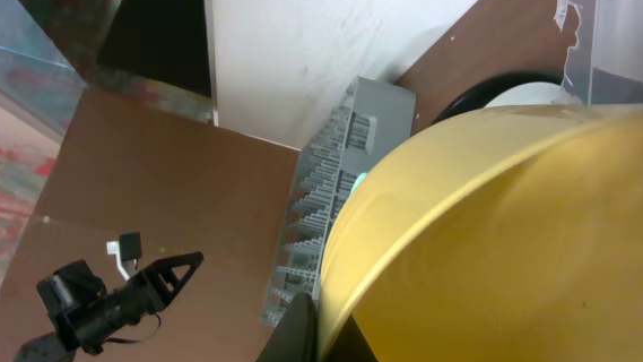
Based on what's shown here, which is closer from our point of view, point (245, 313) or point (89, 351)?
point (89, 351)

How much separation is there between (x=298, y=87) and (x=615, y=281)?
76.1cm

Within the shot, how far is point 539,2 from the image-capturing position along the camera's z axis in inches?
14.28

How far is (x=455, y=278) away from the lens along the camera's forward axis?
0.142 meters

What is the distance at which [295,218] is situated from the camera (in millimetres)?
994

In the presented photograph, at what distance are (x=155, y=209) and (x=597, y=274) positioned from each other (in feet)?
3.727

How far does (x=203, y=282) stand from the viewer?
109.5 cm

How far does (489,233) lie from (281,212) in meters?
1.073

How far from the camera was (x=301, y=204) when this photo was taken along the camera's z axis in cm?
98.8

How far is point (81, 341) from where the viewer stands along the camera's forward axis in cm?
53.8

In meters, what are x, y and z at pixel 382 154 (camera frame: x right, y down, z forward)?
(0.094, -0.041, 0.564)

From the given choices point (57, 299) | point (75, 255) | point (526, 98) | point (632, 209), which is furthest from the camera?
point (75, 255)

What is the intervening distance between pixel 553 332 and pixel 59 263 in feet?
3.974

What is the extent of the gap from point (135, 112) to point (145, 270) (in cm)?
75.5

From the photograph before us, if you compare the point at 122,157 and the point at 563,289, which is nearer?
the point at 563,289

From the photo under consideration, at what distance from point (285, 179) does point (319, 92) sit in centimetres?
44.7

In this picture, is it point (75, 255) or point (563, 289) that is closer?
point (563, 289)

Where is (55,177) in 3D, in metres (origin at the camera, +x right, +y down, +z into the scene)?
(-0.769, -0.011, 1.045)

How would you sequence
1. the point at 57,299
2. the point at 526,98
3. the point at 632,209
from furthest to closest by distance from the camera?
the point at 57,299 > the point at 526,98 > the point at 632,209

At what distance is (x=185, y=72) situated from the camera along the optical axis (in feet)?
3.462

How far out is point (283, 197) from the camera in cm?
120.1

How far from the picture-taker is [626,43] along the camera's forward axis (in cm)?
17.3

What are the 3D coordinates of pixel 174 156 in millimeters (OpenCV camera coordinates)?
(-459, -76, 1138)
